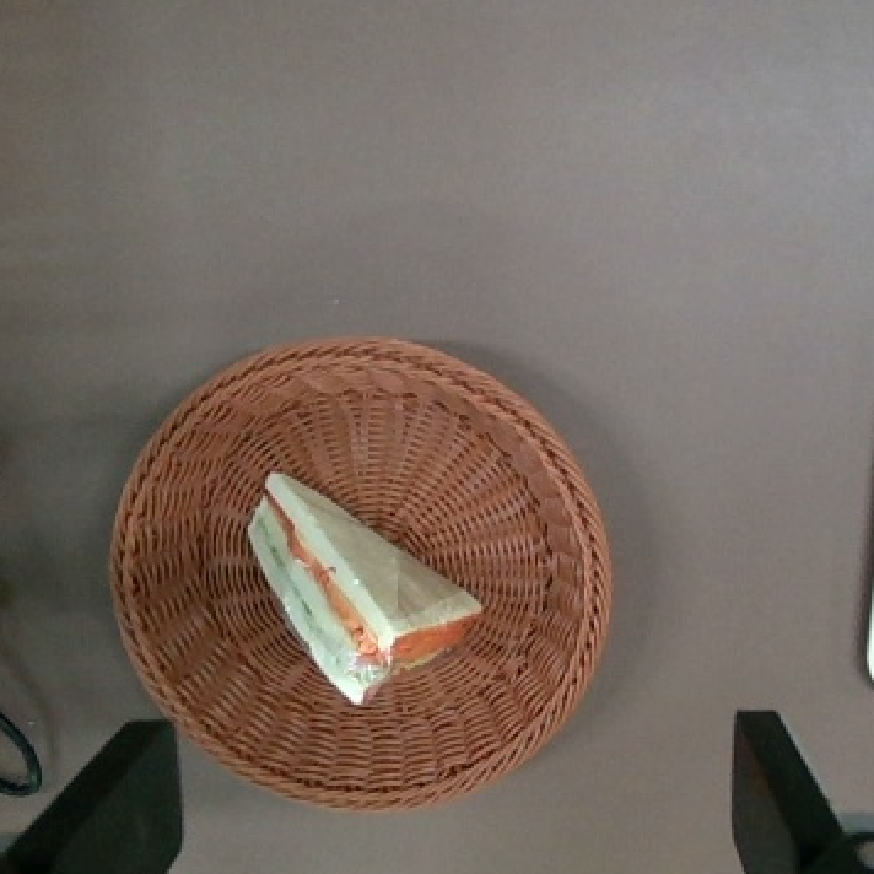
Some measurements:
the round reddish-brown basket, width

Approximately 11.5 inches.

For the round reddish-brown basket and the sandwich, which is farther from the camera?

The round reddish-brown basket.

